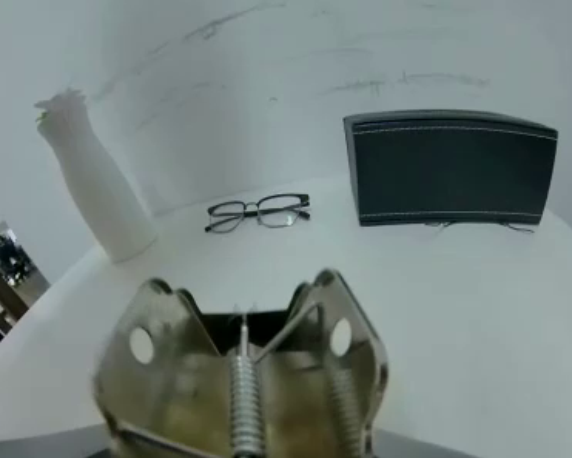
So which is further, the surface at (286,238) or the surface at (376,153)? the surface at (286,238)
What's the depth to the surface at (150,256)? 28.1cm
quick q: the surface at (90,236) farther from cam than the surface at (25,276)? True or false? false
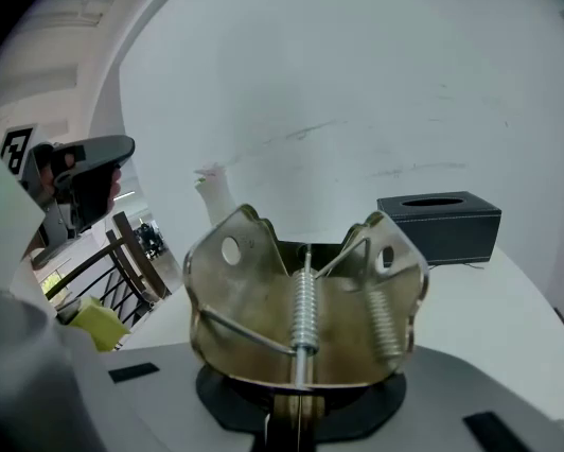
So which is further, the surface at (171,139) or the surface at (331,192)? the surface at (171,139)
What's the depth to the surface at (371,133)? 32.2cm
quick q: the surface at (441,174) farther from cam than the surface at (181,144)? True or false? false
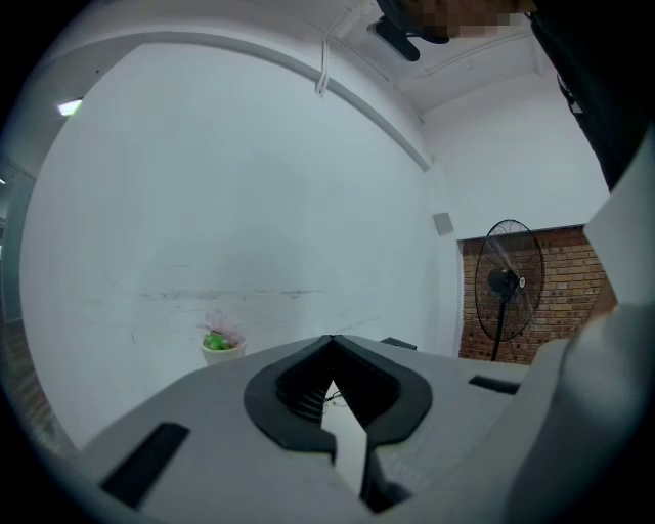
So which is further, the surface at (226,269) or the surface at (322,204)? the surface at (322,204)
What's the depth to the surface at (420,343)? 94.3cm
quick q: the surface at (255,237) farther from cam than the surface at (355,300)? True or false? false
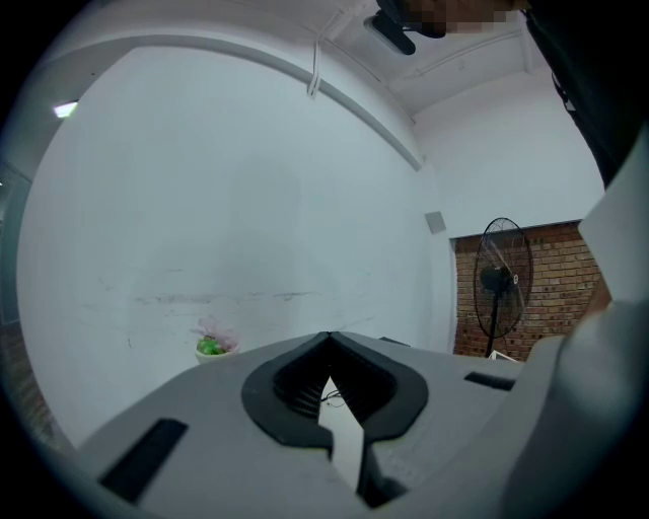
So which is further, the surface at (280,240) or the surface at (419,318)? the surface at (419,318)
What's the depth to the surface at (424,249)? 113.1cm
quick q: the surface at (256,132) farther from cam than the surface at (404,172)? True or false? false
